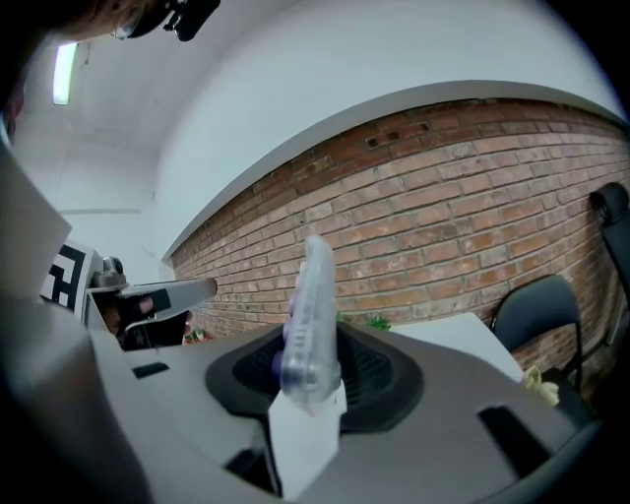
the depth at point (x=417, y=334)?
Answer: ~13.9 in
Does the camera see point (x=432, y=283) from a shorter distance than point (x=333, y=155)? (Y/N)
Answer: Y
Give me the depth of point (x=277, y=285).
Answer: ~25.1 in
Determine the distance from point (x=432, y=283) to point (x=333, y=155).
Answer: ~21.3 in
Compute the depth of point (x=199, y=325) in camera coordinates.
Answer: ~46.2 in
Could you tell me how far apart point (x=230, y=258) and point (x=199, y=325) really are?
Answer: ~42.0 in
